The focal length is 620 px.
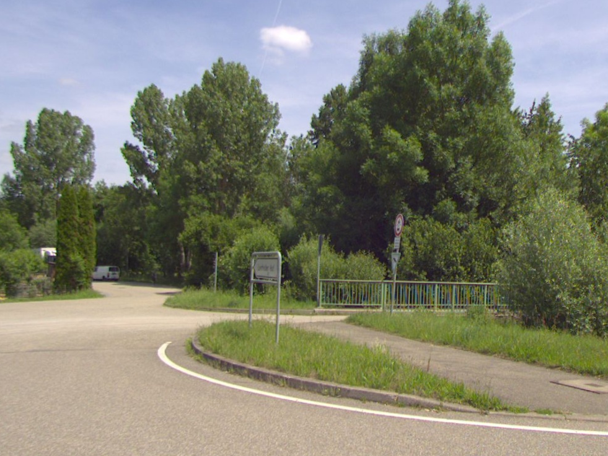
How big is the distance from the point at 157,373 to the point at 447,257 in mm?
18572

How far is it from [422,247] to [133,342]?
15.0 m

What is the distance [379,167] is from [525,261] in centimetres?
1494

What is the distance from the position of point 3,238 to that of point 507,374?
66.9 m

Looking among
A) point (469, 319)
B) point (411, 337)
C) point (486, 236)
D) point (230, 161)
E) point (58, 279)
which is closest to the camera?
point (411, 337)

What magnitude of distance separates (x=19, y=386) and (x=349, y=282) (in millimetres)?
16758

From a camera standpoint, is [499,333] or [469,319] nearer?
[499,333]

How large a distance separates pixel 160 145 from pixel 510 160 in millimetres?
50572

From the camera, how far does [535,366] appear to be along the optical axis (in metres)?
8.98

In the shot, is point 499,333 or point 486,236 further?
point 486,236

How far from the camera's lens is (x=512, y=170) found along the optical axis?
28187 mm

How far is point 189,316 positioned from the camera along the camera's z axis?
18.8m

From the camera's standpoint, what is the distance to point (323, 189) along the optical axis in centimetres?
2963

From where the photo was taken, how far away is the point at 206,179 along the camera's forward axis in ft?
198

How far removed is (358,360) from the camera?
7.97 m

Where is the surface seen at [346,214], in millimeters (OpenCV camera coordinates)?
(2422, -747, 34386)

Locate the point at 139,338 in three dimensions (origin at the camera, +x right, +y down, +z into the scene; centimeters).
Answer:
(-321, 210, 1223)

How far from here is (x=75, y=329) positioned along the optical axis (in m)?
13.8

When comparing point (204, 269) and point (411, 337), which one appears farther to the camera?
point (204, 269)

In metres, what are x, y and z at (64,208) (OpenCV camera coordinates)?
(-15.16, -1.13, 40.49)

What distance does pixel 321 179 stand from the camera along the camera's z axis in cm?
3201

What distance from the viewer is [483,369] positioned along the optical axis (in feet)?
27.7

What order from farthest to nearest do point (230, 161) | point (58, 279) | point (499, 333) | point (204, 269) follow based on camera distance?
point (230, 161)
point (204, 269)
point (58, 279)
point (499, 333)
